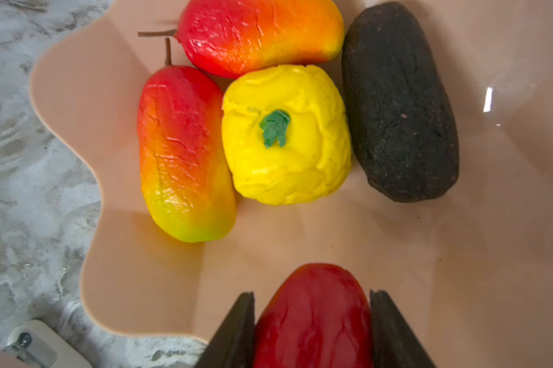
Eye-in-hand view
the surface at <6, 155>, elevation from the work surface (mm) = 0
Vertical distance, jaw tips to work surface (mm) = 84
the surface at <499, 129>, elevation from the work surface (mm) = 26
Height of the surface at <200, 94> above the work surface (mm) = 54
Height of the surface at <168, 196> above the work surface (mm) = 63
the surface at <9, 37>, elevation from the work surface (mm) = 0
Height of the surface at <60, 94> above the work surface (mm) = 62
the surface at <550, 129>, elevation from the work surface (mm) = 42
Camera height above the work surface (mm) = 179
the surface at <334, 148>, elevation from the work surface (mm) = 57
